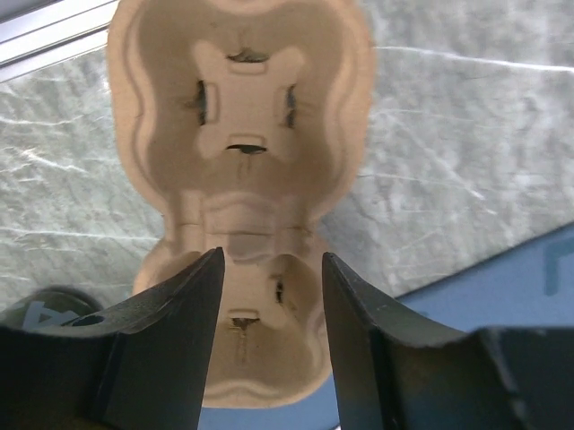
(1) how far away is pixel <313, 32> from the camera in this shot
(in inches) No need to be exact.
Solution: Roughly 5 inches.
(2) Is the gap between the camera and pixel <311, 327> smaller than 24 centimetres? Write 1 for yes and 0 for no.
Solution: 1
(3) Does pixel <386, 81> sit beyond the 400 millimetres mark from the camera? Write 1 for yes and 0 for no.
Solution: 0
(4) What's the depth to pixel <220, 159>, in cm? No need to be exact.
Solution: Somewhere near 17 centimetres.
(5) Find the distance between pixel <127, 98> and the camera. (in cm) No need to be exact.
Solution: It's about 13 centimetres away.
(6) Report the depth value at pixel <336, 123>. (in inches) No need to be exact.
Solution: I'd say 5 inches.
